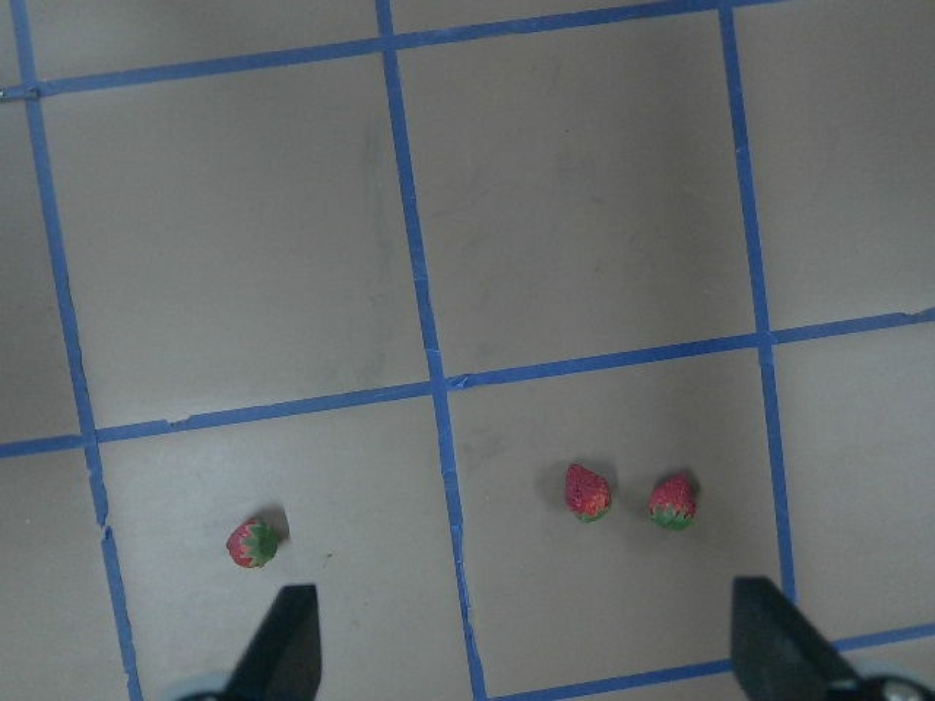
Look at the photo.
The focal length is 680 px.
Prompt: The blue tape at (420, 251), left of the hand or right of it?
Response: left

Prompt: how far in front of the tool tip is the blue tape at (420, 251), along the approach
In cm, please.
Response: 32.2

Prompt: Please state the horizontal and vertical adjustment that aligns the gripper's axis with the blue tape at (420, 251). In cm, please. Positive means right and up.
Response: (-5.0, 9.5)

